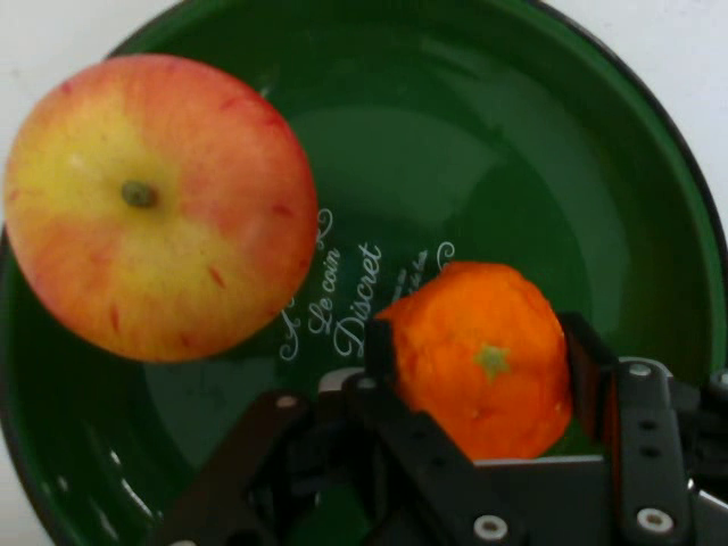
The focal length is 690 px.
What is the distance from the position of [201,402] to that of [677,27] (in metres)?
0.21

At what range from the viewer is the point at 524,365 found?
0.17m

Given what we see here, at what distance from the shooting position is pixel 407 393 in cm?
17.1

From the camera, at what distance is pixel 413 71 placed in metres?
0.24

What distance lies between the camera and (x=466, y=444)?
170 mm

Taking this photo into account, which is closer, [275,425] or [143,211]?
[275,425]

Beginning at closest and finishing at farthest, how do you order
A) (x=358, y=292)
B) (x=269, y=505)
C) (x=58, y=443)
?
(x=269, y=505)
(x=58, y=443)
(x=358, y=292)

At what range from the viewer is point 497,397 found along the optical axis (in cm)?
17.0

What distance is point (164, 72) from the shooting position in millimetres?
174

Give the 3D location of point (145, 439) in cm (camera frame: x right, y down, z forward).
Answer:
(-7.2, 5.5, 22.7)

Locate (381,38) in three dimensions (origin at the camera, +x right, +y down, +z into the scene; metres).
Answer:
(0.006, -0.080, 0.237)

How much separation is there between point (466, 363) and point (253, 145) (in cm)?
7.7

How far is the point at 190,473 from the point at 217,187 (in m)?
0.11

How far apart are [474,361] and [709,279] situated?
8.6 centimetres

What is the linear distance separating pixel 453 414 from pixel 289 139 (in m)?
0.08

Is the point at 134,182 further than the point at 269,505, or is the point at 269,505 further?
the point at 134,182

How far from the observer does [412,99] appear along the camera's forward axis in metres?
0.24

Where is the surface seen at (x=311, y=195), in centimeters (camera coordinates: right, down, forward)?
(-1.5, -2.1, 18.7)

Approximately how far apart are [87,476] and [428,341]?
4.59 inches

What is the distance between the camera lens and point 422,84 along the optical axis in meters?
0.24

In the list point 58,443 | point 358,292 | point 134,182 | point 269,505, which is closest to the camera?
point 269,505

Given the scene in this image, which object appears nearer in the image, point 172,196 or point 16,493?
point 172,196

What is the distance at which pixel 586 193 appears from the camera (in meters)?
0.23
